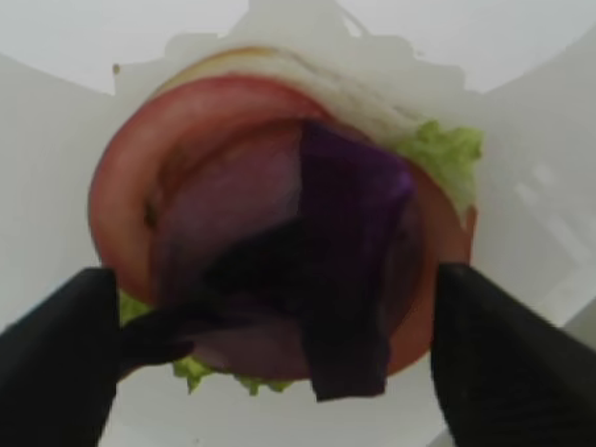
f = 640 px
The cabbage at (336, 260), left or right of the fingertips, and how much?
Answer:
Right by 1 cm
